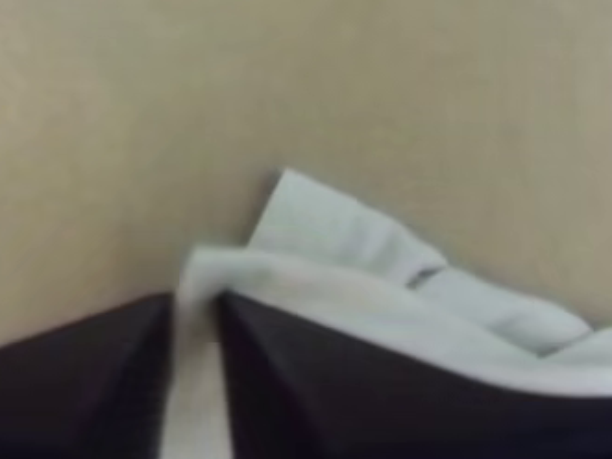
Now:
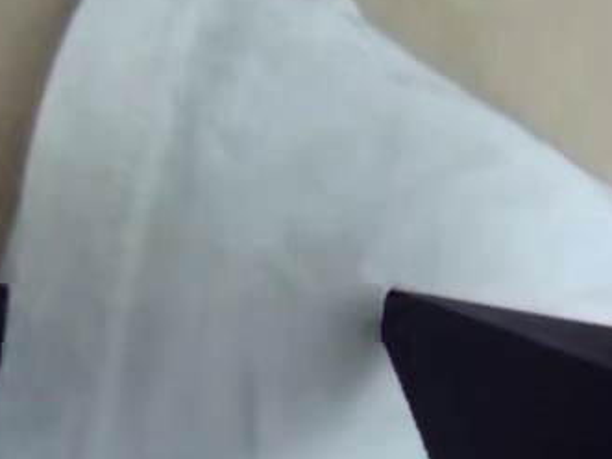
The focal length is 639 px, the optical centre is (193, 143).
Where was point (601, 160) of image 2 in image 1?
out of view
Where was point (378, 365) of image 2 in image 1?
out of view
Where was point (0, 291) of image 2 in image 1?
out of view
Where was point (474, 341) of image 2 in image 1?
on the gripper
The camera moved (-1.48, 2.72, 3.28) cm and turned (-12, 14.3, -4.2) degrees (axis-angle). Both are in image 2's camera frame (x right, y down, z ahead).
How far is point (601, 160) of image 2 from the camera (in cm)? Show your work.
In image 1: out of view, so can't triangulate
Depth ~ 23.4 cm
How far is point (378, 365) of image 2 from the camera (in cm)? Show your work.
In image 1: out of view, so can't triangulate
Depth ~ 15.9 cm
